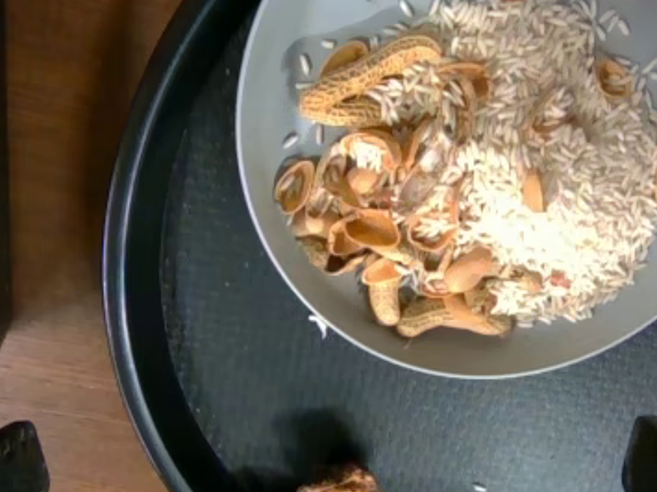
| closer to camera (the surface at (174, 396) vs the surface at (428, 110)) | The surface at (428, 110). |
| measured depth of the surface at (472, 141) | 18.9 centimeters. |
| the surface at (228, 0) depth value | 18.0 centimeters. |
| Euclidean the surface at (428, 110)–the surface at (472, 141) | 1.9 centimeters. |
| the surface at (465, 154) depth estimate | 19.1 centimeters. |
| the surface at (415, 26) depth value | 19.4 centimeters. |
